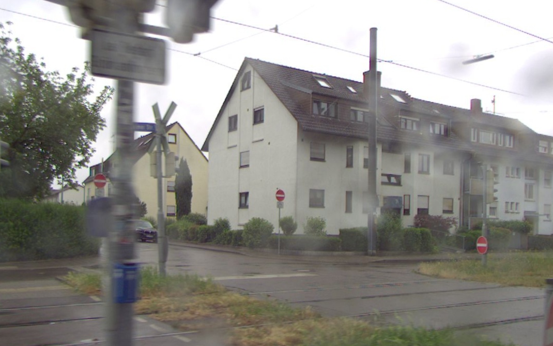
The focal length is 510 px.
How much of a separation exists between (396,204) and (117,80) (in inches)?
1334

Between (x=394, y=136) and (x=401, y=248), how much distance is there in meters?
8.78

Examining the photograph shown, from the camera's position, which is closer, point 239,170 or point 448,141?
point 239,170

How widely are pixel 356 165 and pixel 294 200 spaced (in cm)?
485

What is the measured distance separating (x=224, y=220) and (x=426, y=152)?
49.5 ft

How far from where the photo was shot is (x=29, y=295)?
9390 mm

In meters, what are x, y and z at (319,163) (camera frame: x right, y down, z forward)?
(2.57, -0.53, 32.23)

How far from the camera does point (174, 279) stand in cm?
1105

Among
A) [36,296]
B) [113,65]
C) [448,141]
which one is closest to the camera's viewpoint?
[113,65]

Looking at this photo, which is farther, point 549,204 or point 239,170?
point 549,204

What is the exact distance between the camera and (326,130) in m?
31.4

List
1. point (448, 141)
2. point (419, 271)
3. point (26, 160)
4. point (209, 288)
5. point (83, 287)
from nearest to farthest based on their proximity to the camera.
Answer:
point (83, 287)
point (209, 288)
point (419, 271)
point (26, 160)
point (448, 141)

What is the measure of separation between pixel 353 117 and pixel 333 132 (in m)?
4.94

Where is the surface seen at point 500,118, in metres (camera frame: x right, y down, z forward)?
(21.27, -4.84, 52.29)

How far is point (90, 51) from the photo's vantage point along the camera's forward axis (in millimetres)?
2381

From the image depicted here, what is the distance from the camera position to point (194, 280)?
36.7ft

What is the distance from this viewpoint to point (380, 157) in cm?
3521

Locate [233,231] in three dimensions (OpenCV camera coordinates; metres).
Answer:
(-2.62, 3.37, 30.37)

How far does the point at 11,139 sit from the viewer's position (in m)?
17.6

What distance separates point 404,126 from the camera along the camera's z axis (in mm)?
37846

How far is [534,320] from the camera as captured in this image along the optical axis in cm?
324

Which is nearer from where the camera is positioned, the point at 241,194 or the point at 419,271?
the point at 419,271

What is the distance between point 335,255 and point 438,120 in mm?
18298
